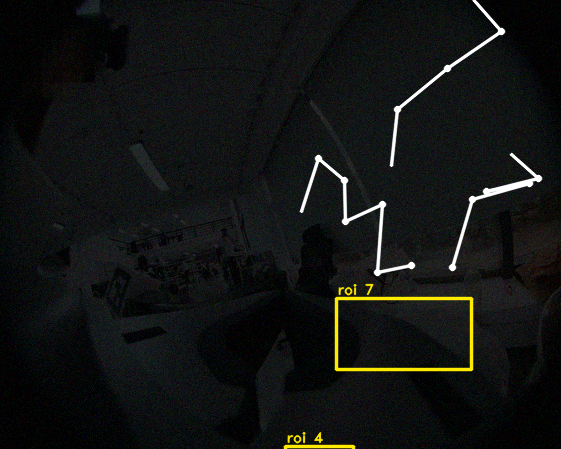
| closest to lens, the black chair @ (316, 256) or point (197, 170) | black chair @ (316, 256) |
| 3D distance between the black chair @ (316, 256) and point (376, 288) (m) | 0.65 |
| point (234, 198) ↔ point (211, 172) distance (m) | 1.06 |
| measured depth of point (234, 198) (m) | 3.43 |
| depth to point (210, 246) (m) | 4.28 |
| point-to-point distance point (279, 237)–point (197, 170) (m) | 2.11 |
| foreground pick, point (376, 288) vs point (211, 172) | point (376, 288) |
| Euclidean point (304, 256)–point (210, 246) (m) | 3.95 |
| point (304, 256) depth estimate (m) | 1.50 |
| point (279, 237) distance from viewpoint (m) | 2.47 |
